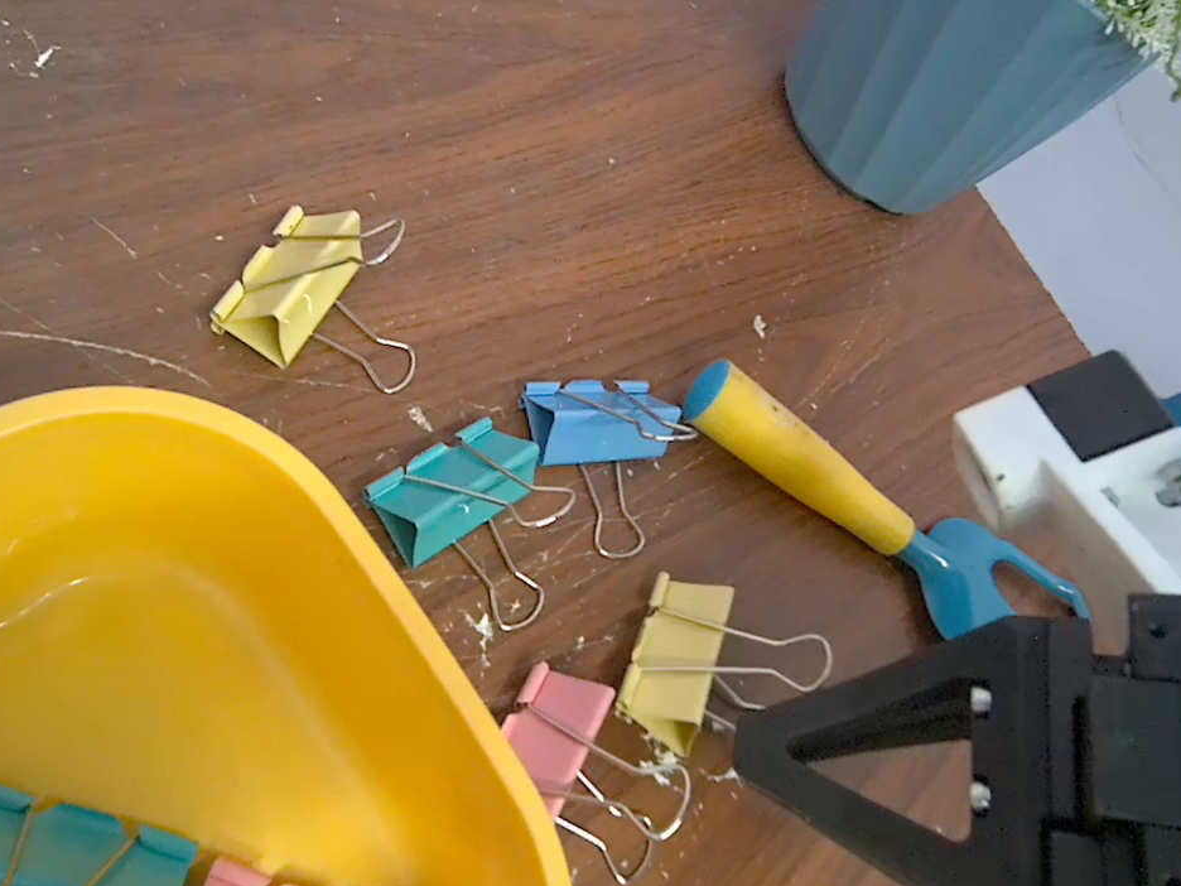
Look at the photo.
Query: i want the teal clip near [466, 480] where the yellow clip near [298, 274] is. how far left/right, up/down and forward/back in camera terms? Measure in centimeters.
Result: left by 5.1 centimetres; up by 5.9 centimetres; back by 0.2 centimetres
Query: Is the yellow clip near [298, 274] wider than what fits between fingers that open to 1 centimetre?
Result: yes
